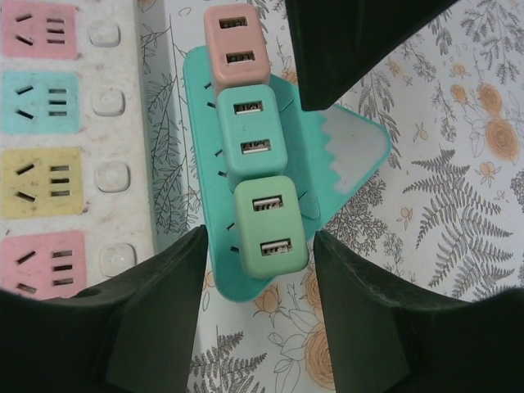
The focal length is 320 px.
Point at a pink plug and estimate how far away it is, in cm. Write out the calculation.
Pixel: (232, 42)
Endpoints: (209, 52), (264, 43)
Apparent span = √((264 − 209)² + (52 − 43)²) = 56 px
Physical span ≈ 2.6 cm
Distance from the camera = focal length × physical span ÷ apparent span = 320 × 2.6 ÷ 56 = 14.9 cm
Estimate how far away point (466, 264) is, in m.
0.253
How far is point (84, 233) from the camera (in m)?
0.153
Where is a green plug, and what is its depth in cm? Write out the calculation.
Pixel: (271, 226)
Endpoints: (260, 178), (278, 275)
Apparent span = √((278 − 260)² + (275 − 178)²) = 99 px
Physical span ≈ 4.0 cm
Distance from the camera = focal length × physical span ÷ apparent span = 320 × 4.0 ÷ 99 = 12.9 cm
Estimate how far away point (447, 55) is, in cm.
30.3
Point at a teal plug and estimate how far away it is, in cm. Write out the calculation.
Pixel: (250, 129)
Endpoints: (242, 87), (259, 176)
Apparent span = √((259 − 242)² + (176 − 87)²) = 91 px
Physical span ≈ 4.0 cm
Distance from the camera = focal length × physical span ÷ apparent span = 320 × 4.0 ÷ 91 = 14.1 cm
